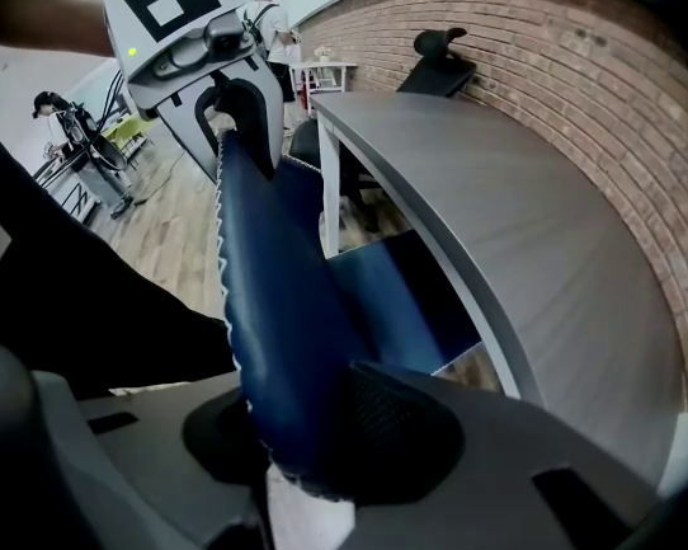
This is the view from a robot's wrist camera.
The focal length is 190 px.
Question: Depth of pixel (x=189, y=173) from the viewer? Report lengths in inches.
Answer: 57.6 inches

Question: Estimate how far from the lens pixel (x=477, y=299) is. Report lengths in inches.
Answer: 5.9 inches

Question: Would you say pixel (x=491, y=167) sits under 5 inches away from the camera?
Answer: No

